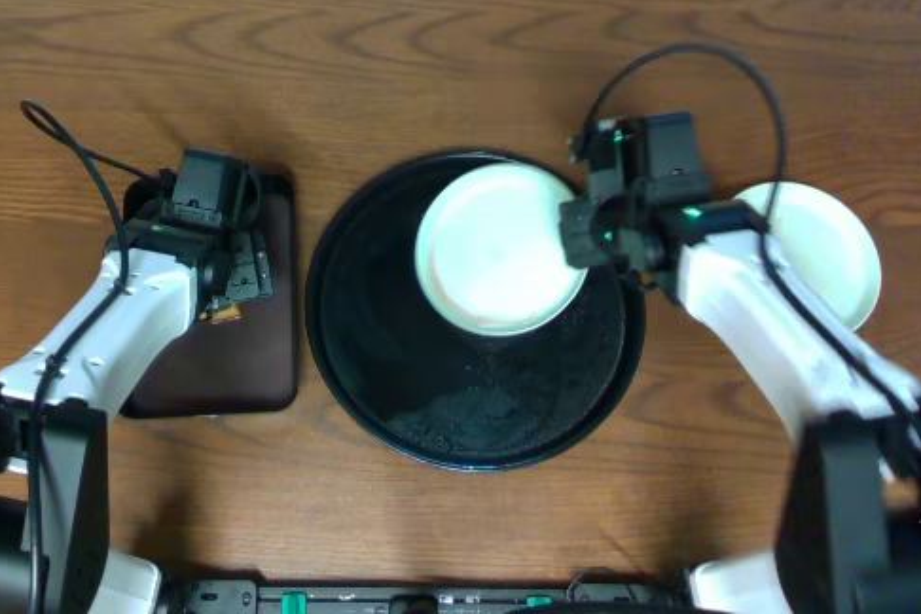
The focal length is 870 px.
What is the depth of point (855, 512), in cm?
43.4
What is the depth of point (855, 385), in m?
0.467
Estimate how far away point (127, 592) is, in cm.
63.6
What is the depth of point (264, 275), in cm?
84.4
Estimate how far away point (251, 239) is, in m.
0.822
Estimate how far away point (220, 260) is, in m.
0.666
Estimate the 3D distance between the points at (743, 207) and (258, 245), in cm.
43.8
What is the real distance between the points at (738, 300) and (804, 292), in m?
0.039
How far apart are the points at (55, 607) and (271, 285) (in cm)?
43.7
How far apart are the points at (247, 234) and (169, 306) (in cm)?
23.7
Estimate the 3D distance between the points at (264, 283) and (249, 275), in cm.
2.6
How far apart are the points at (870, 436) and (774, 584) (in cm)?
16.4
